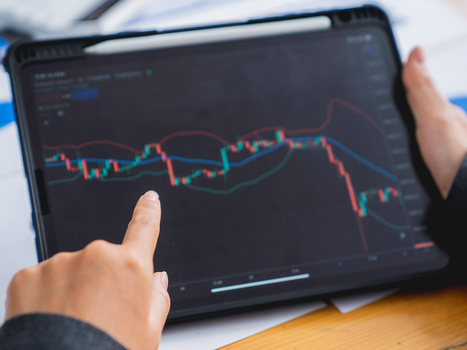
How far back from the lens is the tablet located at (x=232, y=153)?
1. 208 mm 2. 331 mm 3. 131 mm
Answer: 2. 331 mm
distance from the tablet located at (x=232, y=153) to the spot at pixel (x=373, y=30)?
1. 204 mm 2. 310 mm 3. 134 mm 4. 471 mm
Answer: 3. 134 mm
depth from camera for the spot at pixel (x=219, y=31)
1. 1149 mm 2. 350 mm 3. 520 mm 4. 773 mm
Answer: 2. 350 mm
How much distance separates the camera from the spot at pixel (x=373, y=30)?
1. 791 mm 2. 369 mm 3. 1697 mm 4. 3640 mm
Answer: 2. 369 mm
